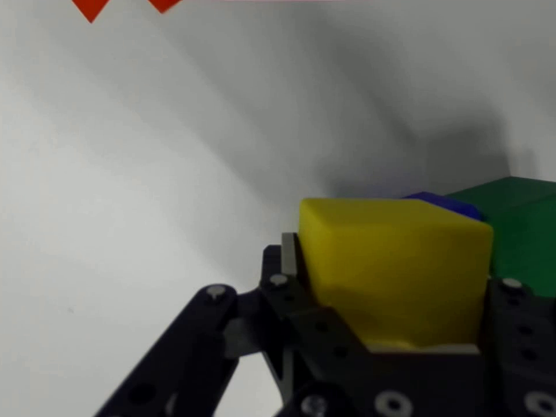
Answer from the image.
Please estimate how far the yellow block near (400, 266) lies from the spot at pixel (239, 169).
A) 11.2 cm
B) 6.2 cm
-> A)
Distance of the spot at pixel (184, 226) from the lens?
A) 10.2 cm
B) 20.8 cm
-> B)
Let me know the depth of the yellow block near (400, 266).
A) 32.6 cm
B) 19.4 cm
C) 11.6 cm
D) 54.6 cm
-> C)
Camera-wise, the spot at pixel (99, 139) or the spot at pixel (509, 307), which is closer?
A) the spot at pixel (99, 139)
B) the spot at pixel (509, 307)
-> B)
